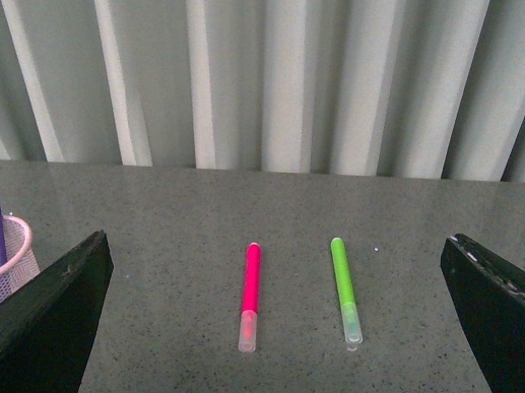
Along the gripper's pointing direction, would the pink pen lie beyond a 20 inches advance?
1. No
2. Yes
1
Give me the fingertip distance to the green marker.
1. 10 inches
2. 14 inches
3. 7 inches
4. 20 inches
2
